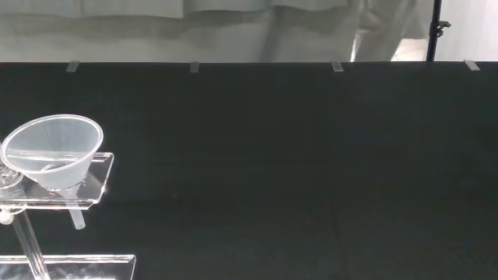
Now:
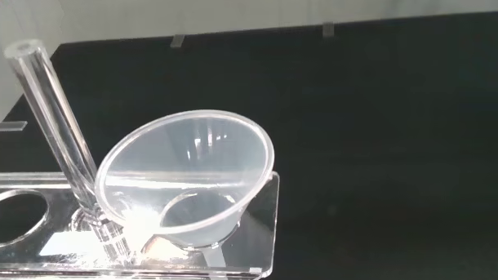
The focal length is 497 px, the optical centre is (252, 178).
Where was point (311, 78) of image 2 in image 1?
[175, 103]
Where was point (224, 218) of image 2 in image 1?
[68, 167]
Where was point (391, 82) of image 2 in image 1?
[232, 110]
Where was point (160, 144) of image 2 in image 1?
[40, 133]
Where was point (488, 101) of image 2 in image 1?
[293, 126]
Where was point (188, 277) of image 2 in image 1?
[52, 204]
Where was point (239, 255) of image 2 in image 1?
[82, 194]
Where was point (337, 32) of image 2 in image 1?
[201, 69]
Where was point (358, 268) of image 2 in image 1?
[184, 229]
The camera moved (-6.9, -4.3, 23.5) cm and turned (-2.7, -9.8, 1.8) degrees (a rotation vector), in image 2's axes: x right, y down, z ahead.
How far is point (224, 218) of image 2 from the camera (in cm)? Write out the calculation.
In image 1: (68, 167)
Lens distortion: small
Corrected for the turn = (68, 167) rotated by (2.7, 9.8, -1.8) degrees = (159, 149)
Shift in y = 149 − 218 = -69 px
Pixels from centre = 149 − 178 = -29 px
Depth = (focal length × move down − pixels from centre × move ahead) ÷ shift = (497 × (-4.3) − (-29) × 23.5) ÷ (-69) = (-2137.1 − (-681.5)) ÷ (-69) = -1455.6 ÷ (-69) = 21.1 cm
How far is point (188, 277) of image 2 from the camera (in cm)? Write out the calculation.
In image 1: (52, 204)
Lens distortion: small
Corrected for the turn = (52, 204) rotated by (2.7, 9.8, -1.8) degrees = (146, 184)
Shift in y = 184 − 277 = -93 px
Pixels from centre = 184 − 178 = 6 px
Depth = (focal length × move down − pixels from centre × move ahead) ÷ shift = (497 × (-4.3) − 6 × 23.5) ÷ (-93) = (-2137.1 − 141) ÷ (-93) = -2278.1 ÷ (-93) = 24.5 cm
